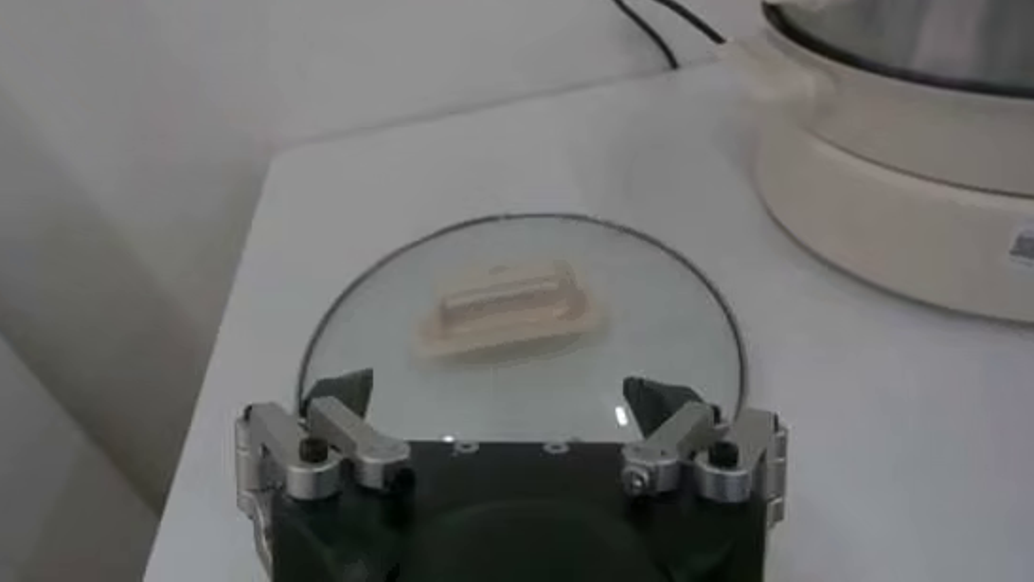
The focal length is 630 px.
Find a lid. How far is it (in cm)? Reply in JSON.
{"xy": [504, 321], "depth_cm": 38.0}
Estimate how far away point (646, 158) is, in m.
0.563
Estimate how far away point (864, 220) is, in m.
0.379
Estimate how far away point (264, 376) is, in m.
0.431
